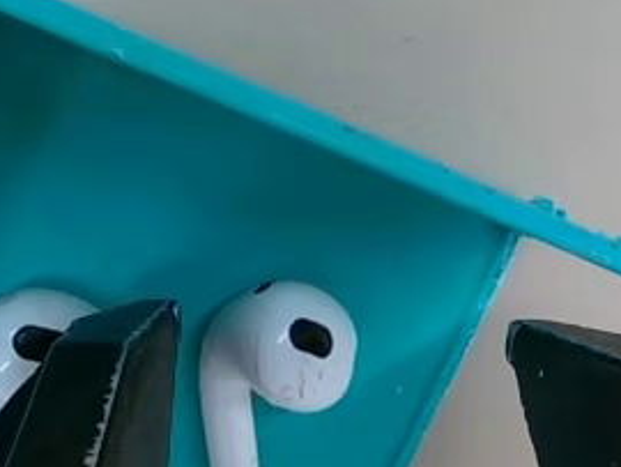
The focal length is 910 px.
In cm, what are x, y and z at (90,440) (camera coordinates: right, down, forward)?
(-1.7, 1.6, 7.0)

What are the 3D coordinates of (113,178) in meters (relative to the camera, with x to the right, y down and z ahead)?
(-0.023, -0.006, 0.105)

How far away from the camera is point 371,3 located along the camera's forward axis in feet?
0.35

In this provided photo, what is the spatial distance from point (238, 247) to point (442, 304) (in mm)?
27

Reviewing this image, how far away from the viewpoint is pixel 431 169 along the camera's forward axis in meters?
0.07

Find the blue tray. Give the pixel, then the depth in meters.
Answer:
(134, 173), 0.106 meters

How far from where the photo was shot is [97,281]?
0.354 ft

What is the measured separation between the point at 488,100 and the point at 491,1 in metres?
0.01

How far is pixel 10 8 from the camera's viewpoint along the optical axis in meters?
0.07

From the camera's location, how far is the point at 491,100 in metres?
0.11

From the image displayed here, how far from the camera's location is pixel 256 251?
111mm

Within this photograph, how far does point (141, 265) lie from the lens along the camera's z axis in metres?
0.11

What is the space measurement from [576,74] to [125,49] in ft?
0.22

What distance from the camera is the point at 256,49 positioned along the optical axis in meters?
0.10

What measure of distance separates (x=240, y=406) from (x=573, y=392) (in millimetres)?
40
